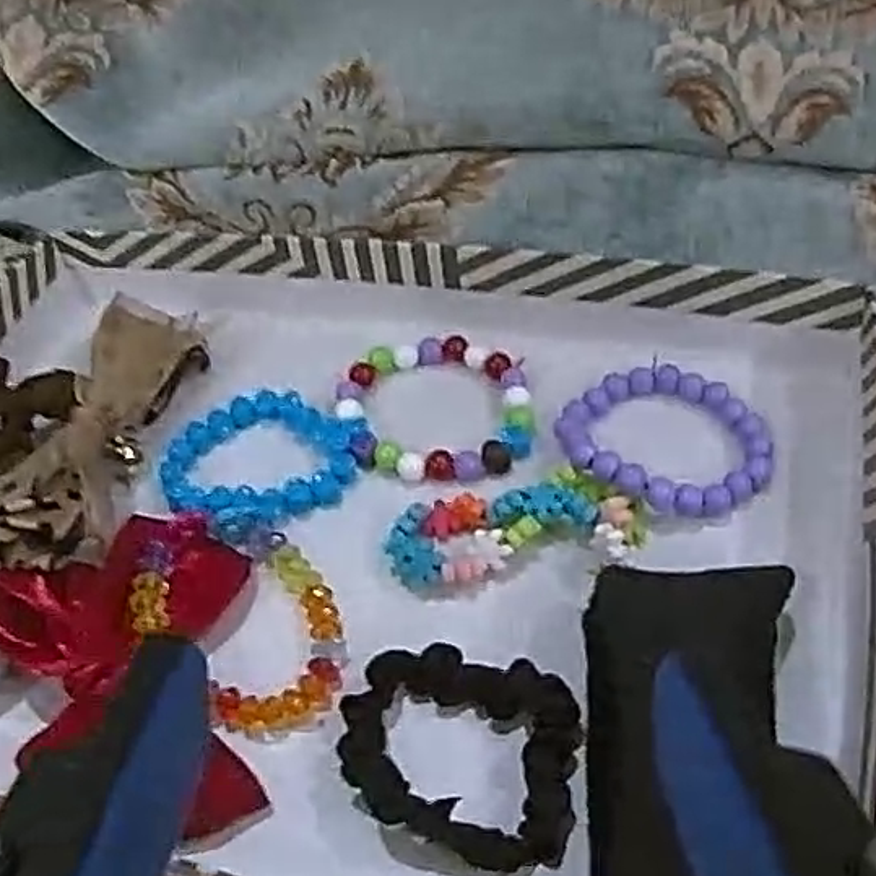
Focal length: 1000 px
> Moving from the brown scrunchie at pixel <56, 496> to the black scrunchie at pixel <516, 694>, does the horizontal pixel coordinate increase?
yes
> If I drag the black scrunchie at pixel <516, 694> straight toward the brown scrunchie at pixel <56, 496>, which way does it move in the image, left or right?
left
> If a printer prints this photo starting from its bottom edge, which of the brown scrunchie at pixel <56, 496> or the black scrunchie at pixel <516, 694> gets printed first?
the black scrunchie
